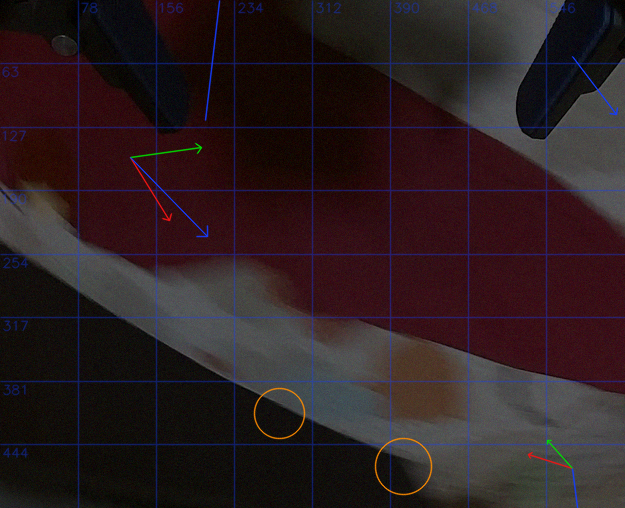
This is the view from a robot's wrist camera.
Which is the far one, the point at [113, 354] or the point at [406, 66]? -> the point at [113, 354]
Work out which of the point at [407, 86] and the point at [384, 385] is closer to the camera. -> the point at [407, 86]
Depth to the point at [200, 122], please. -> 0.209 m
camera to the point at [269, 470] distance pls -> 0.369 m
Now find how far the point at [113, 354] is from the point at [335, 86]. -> 0.358 m
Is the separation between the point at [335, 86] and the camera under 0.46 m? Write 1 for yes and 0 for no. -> 1
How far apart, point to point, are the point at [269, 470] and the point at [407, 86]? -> 0.373 m
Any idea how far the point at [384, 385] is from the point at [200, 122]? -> 0.237 m
